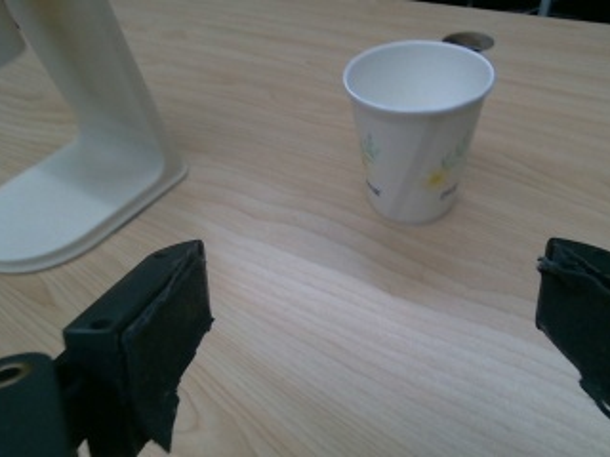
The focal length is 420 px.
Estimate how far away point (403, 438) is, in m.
0.17
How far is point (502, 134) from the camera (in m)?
0.30
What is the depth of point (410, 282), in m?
0.22
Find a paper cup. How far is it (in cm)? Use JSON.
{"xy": [420, 128], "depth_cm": 18.6}
